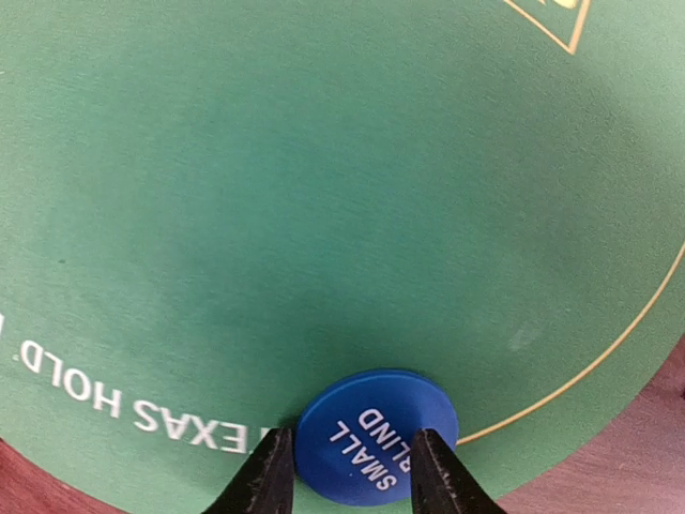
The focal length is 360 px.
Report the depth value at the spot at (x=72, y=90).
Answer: 7.4 cm.
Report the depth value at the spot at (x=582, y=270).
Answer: 10.0 cm.
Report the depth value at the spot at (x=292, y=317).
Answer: 8.9 cm.
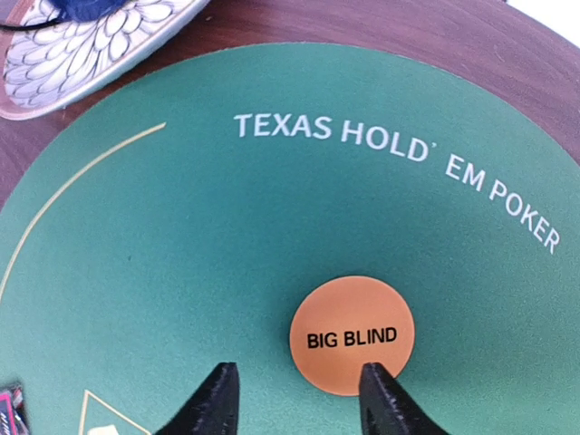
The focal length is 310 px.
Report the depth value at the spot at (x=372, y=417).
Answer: 8.4 cm.
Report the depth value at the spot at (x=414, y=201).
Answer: 12.0 cm.
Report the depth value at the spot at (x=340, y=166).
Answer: 12.5 cm.
